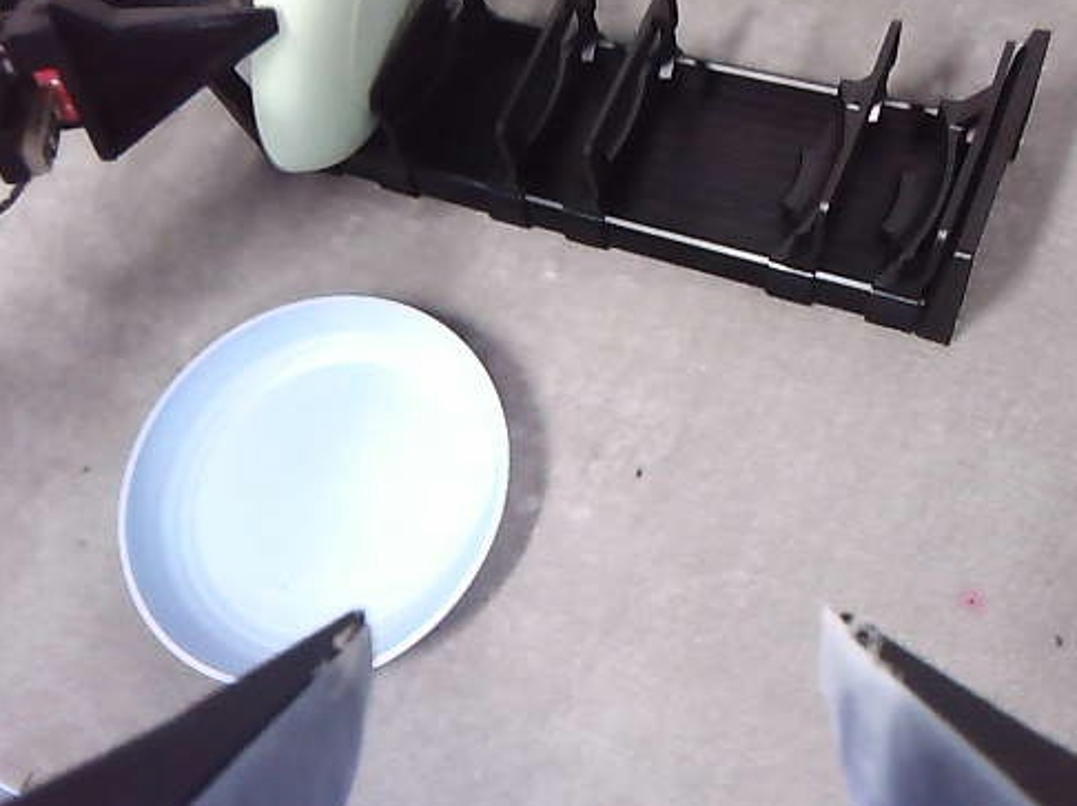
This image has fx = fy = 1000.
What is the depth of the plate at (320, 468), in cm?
49.0
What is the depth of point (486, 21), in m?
0.561
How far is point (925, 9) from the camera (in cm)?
54.1
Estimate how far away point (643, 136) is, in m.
0.530
